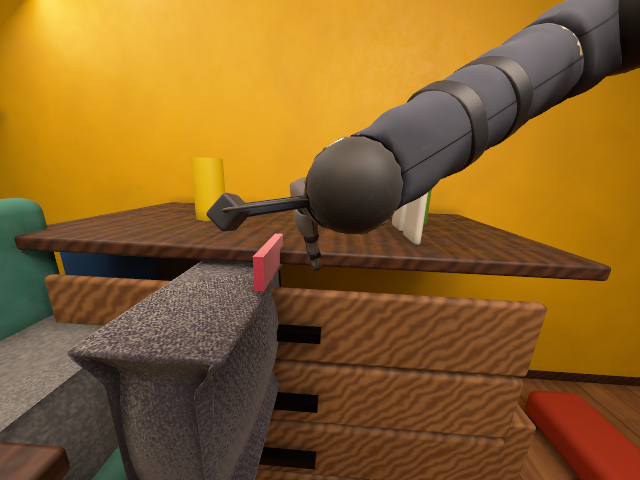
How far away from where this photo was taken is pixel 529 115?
19.9 cm

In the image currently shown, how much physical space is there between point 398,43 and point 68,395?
159.4 cm

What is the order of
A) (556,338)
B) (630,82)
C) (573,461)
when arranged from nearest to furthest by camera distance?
(573,461)
(630,82)
(556,338)

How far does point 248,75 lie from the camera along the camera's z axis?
116.3 cm

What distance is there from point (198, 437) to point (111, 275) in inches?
35.13

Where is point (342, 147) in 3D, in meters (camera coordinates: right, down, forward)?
(0.015, -0.062, 0.164)

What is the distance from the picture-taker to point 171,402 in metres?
0.348

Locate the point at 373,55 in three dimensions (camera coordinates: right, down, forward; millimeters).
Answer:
(242, -835, 1114)

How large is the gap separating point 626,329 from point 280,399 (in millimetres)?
1980

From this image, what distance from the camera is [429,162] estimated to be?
17.9 cm

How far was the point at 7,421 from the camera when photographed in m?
0.427

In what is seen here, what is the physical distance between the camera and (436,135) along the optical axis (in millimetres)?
174

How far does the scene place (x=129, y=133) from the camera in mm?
1264

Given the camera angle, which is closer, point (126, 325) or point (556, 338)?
point (126, 325)

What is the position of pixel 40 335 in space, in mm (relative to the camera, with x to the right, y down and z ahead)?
(-729, 249, 642)

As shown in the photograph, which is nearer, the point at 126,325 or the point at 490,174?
the point at 126,325

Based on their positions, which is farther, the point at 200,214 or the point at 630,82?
the point at 630,82

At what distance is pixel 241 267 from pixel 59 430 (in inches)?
17.86

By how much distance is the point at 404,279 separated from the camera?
1391mm

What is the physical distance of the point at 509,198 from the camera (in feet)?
4.082

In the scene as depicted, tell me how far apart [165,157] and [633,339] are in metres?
2.791

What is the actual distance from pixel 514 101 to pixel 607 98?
5.149ft

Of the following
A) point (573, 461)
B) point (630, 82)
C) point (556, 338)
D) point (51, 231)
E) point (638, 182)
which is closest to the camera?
point (51, 231)
